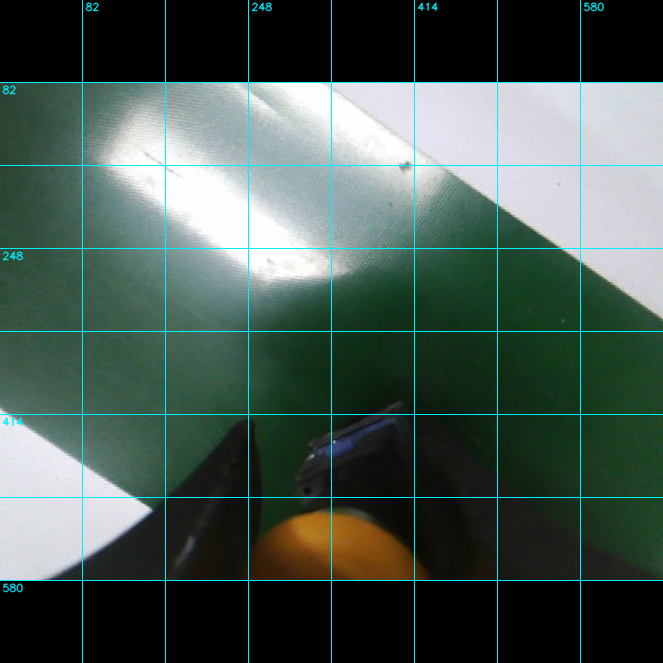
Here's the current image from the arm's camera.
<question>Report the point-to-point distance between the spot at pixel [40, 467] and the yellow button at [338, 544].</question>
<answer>Looks like 7.6 in.</answer>
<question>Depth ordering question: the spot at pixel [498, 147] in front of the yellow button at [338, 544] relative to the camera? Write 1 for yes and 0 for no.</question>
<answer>0</answer>
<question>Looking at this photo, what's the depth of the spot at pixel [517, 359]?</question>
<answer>6.4 in.</answer>
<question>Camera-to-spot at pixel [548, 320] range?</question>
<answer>I'd estimate 6.4 in.</answer>
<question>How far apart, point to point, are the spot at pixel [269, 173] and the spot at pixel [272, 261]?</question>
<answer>Roughly 1.1 in in a straight line.</answer>
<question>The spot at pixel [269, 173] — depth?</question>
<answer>It's roughly 6.2 in from the lens.</answer>
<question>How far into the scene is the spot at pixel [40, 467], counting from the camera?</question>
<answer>Roughly 8.9 in.</answer>
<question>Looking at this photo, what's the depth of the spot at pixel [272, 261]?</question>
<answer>It's 6.2 in away.</answer>
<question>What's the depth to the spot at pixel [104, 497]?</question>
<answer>Looks like 9.0 in.</answer>
